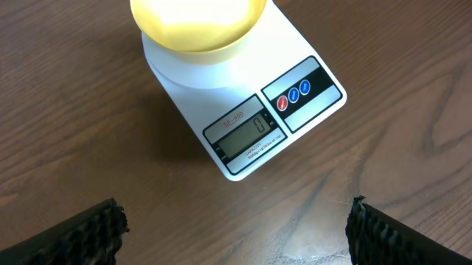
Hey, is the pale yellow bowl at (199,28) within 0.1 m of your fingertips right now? No.
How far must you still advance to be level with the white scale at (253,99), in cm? Around 16.2 cm.
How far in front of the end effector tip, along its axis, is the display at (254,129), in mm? Around 146 mm.
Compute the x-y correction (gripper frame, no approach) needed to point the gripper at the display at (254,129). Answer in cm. Right by 1.7 cm and down by 3.0 cm.
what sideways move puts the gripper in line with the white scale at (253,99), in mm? Right by 16 mm.
